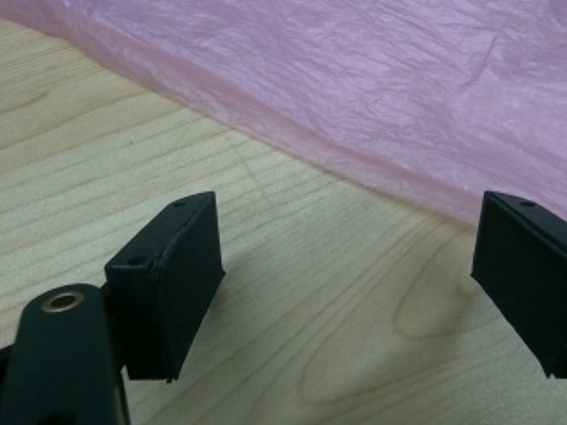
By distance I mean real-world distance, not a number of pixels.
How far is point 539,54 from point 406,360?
0.131 metres

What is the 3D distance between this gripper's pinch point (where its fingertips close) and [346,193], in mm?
15

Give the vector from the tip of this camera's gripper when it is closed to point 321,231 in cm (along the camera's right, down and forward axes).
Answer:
(-0.9, -0.2, 0.2)

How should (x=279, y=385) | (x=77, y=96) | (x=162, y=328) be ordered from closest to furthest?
(x=162, y=328), (x=279, y=385), (x=77, y=96)

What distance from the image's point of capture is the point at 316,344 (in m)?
0.100

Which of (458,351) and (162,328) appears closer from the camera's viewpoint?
(162,328)

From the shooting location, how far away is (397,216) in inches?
4.52

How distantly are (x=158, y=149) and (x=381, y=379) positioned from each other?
3.83 inches

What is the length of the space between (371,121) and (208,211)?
72mm

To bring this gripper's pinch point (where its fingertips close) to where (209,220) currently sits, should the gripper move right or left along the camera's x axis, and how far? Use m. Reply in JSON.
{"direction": "left", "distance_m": 0.036}

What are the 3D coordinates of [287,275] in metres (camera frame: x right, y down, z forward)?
(0.001, 0.018, 0.108)

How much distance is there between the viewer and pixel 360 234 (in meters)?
0.113

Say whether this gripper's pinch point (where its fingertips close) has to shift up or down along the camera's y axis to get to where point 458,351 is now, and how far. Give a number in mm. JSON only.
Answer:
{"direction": "down", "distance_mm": 29}

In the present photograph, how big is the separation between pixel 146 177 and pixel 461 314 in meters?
0.102

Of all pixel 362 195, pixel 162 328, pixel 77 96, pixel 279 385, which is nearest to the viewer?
pixel 162 328

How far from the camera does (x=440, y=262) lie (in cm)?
10.7

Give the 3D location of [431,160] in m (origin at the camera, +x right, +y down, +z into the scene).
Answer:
(0.048, -0.017, 0.122)

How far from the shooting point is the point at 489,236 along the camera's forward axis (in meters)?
0.085

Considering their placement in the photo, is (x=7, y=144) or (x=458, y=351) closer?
(x=458, y=351)

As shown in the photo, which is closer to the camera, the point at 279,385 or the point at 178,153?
the point at 279,385

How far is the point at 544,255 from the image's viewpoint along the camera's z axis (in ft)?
0.221

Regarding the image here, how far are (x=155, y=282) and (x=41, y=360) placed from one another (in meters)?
0.018

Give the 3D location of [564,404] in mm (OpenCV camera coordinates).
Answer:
(70, 48, 89)

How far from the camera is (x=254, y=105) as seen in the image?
0.447ft

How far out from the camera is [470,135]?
0.125 m

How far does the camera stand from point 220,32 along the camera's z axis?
154 mm

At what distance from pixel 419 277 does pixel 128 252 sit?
76 millimetres
